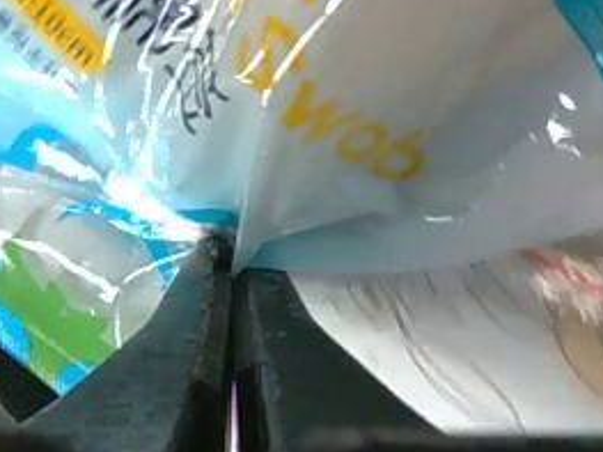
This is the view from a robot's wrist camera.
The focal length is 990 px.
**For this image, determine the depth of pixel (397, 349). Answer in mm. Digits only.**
150

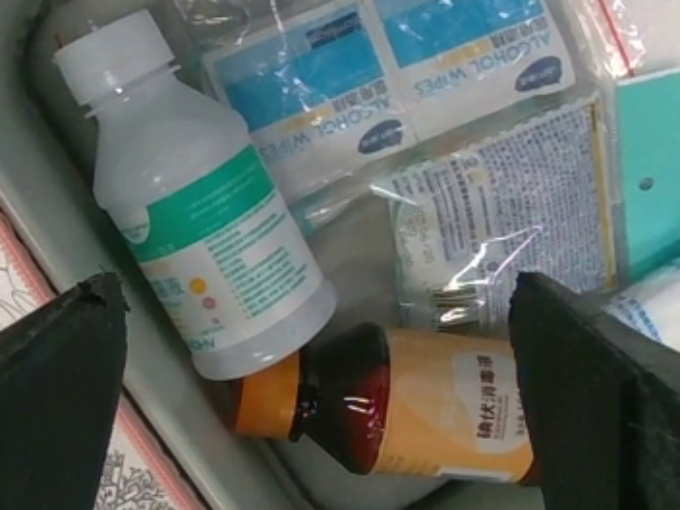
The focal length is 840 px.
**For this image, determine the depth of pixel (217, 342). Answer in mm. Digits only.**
227

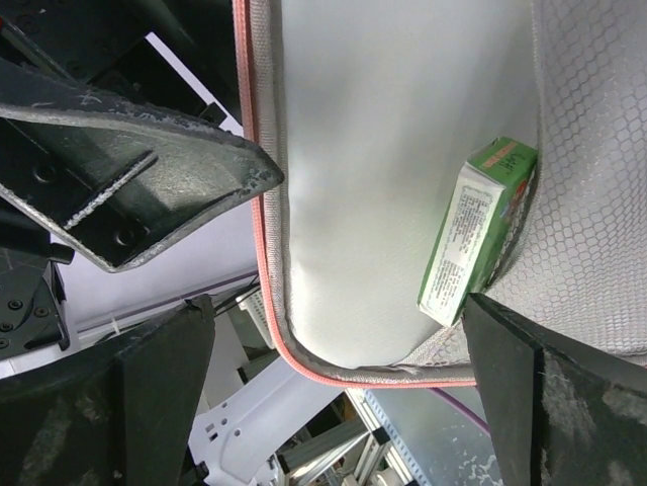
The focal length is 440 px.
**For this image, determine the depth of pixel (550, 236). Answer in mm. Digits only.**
156

